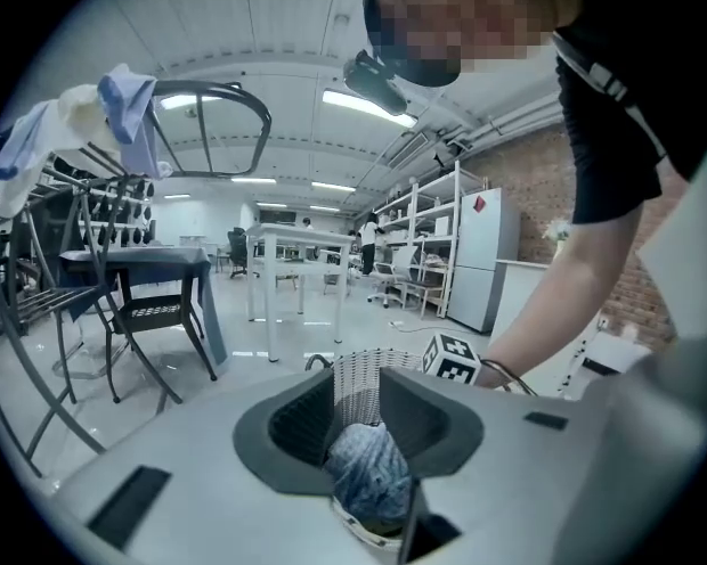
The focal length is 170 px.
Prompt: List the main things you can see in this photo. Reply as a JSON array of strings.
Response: ["gripper jaws", "woven basket", "blue cloth", "cube with black and white markers", "person leaning in", "metal rack with clothes", "white table", "cloth-covered table", "dark stool or chair", "shelving unit", "refrigerator", "office chairs", "brick wall", "ceiling lights", "people in the background"]

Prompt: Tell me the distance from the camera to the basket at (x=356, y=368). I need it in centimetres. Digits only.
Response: 47

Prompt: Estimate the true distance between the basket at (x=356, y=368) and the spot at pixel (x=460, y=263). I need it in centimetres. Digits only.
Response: 188

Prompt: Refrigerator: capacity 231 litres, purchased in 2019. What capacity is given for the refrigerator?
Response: 231 litres

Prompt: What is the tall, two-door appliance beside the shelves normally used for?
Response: It is a refrigerator, used for keeping food and drinks cold.

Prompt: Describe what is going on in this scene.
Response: A gripper is positioned over a woven basket with bluish cloth between its jaws, while a person in a dark short-sleeved top leans in from the right. Behind them is a large, bright room with a shiny floor, white tables, shelving and a fridge by a brick wall. Clothes hang over a metal rack on the left.

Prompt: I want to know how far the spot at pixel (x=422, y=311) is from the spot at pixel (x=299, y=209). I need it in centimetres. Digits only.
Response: 462

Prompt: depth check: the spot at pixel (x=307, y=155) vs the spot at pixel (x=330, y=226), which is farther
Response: spot at pixel (x=330, y=226)

